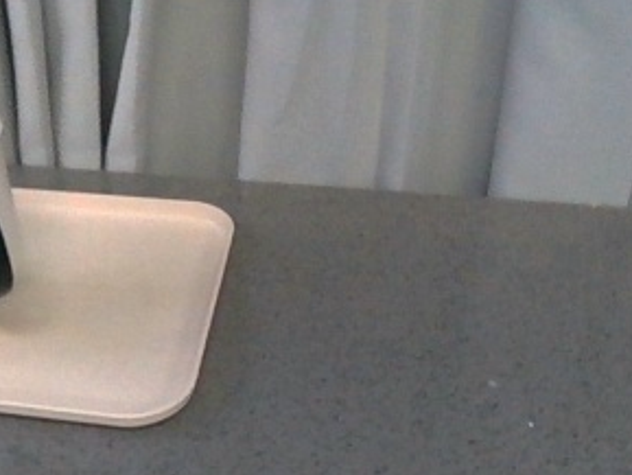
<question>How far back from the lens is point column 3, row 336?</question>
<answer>~49.4 centimeters.</answer>
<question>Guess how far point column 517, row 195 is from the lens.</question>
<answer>~67.0 centimeters.</answer>
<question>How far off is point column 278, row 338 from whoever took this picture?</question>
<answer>~51.3 centimeters.</answer>
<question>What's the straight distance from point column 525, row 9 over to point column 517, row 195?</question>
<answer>~14.2 centimeters.</answer>
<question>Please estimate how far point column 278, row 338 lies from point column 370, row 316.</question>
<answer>~6.2 centimeters.</answer>
